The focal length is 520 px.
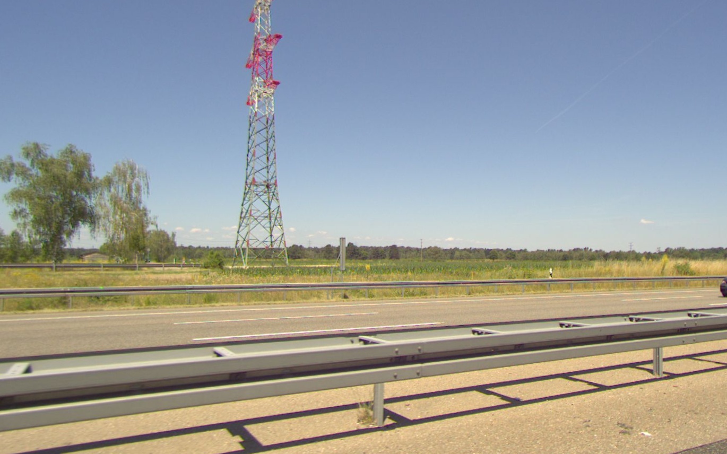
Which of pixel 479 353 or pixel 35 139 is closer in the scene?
pixel 479 353

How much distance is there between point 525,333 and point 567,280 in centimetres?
3111

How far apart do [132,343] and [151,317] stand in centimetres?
535

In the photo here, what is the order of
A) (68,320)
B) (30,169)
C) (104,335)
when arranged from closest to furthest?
(104,335)
(68,320)
(30,169)

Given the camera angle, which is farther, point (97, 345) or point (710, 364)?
point (97, 345)

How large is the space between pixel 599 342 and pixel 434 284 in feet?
77.7

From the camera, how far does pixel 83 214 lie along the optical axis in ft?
148

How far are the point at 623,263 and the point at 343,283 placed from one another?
26.8m

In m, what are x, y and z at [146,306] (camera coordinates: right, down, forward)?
(-7.44, 2.67, 18.48)

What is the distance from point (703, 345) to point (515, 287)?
2073 cm

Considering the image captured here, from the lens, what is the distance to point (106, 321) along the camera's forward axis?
13.6 metres

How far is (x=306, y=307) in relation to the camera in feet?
56.5

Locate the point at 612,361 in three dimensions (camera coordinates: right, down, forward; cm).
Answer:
(343, 177, 694)

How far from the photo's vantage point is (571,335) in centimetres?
523

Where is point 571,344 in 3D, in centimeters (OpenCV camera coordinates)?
(213, 116, 520)

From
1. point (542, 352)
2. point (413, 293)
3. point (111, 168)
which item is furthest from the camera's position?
point (111, 168)

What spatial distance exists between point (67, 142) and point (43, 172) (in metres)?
2.97

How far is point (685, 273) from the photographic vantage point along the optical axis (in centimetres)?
3596

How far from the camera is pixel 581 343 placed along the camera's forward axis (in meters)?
5.26

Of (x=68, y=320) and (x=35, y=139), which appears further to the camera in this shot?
(x=35, y=139)

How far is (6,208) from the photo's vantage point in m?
44.5

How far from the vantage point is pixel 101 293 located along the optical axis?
22165 millimetres

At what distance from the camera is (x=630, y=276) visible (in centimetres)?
3326
